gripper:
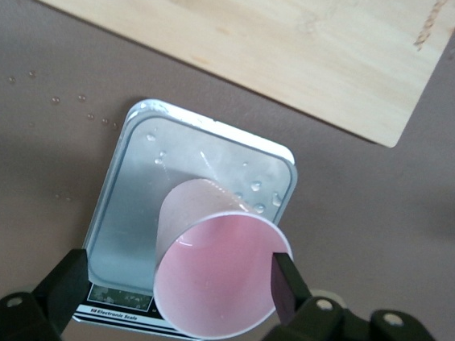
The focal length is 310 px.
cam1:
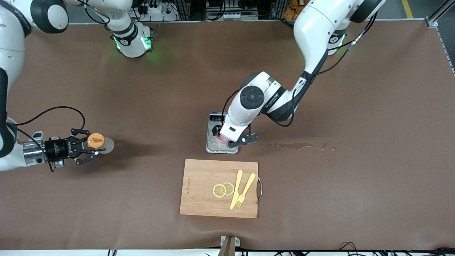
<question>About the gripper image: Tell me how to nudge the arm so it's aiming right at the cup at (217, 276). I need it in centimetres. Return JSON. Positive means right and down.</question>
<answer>{"right_cm": 2.2, "down_cm": 2.4}</answer>
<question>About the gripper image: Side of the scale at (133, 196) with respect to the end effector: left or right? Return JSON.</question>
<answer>{"estimate": "left"}</answer>
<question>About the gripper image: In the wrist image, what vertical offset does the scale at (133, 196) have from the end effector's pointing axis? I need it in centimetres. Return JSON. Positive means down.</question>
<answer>{"down_cm": -2.3}</answer>
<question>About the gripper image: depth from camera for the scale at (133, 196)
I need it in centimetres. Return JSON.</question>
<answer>{"estimate_cm": 23.1}</answer>
